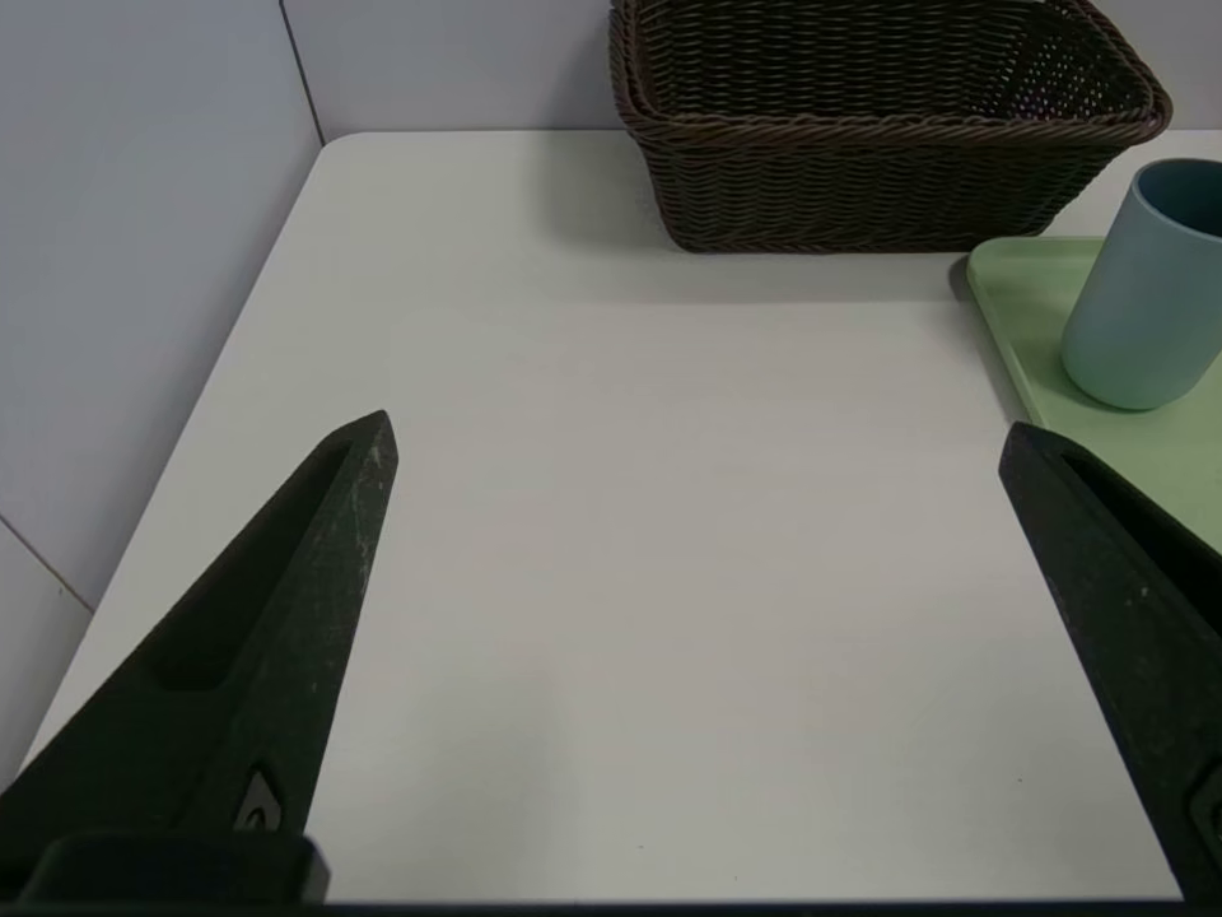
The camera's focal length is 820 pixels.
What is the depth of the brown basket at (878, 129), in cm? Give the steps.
Physical span ≈ 27.9 cm
Edge pixels: (625, 126), (1166, 126)
Span in pixels = 1166 - 625 = 541 px
Distance = focal length · physical span / span in pixels = 820 · 27.9 / 541 = 42.3 cm
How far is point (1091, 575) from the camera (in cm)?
10.2
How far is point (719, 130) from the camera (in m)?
0.412
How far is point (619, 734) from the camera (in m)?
0.309
